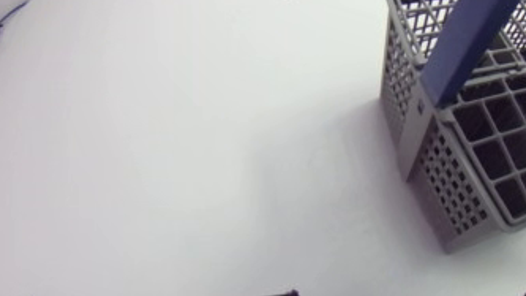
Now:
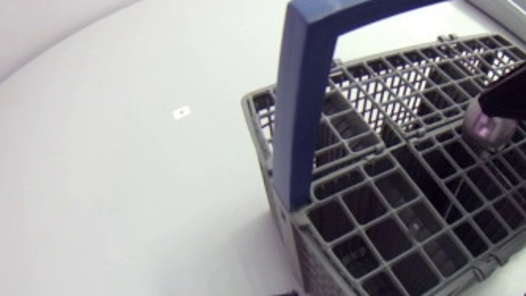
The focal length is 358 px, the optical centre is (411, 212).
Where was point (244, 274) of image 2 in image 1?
[345, 155]
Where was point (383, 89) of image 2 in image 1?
[521, 9]
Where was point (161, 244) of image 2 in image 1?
[261, 119]
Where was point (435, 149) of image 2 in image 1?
out of view
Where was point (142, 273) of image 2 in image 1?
[237, 145]
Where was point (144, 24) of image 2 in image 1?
out of view
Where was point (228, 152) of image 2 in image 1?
[338, 38]
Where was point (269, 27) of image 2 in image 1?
out of view
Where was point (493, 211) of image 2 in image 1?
out of view
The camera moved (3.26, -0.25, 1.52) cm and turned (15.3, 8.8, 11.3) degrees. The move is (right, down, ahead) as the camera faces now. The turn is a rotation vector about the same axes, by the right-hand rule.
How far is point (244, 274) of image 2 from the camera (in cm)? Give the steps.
Match in image 1: (345, 155)
Lens distortion: too large to triangulate
Depth ≈ 24.6 cm
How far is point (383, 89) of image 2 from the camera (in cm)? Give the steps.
Match in image 1: (521, 9)
Lens distortion: too large to triangulate
Depth ≈ 21.0 cm
